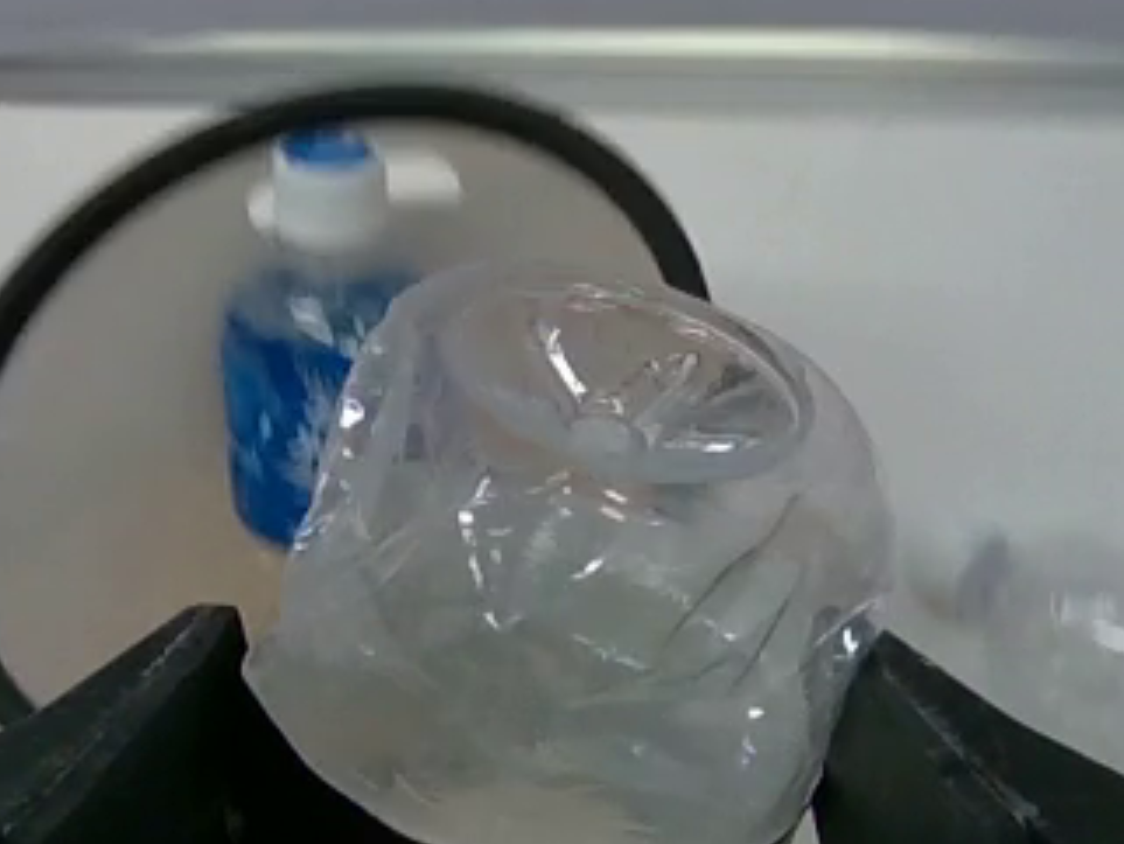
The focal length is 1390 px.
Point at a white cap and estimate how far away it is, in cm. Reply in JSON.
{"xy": [334, 208], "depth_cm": 37.8}
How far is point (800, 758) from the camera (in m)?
0.133
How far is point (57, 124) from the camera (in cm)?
74.0
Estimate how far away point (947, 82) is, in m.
0.639
